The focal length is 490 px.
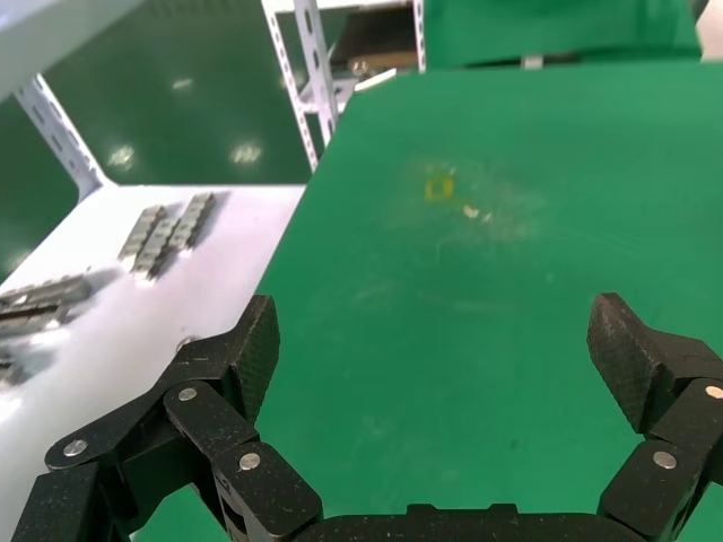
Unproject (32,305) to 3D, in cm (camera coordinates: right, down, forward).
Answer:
(-40.2, 4.2, 62.8)

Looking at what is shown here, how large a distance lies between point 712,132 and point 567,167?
7.44 inches

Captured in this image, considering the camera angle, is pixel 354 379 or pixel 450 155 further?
pixel 450 155

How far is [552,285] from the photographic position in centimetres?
44.9

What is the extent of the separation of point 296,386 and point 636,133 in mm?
503

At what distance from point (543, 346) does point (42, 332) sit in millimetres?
586

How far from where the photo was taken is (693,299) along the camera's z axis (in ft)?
1.353

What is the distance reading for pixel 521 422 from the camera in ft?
1.202

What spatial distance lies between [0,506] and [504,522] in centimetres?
54.9

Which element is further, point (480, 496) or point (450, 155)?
point (450, 155)

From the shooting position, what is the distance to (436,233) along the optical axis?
0.519 metres

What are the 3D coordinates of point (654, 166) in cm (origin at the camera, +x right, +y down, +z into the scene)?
(33.6, -12.0, 53.8)

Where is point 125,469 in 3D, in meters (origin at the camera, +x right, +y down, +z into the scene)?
(-0.046, 0.039, 0.099)

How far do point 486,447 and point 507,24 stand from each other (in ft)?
4.168

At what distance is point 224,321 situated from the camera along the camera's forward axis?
24.88 inches

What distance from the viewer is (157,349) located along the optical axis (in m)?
0.600

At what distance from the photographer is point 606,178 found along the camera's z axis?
0.537 m

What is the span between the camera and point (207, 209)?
2.602 ft

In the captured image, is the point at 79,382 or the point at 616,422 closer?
the point at 616,422

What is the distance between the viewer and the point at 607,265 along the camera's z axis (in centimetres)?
45.4

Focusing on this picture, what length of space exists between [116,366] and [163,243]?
0.685 feet
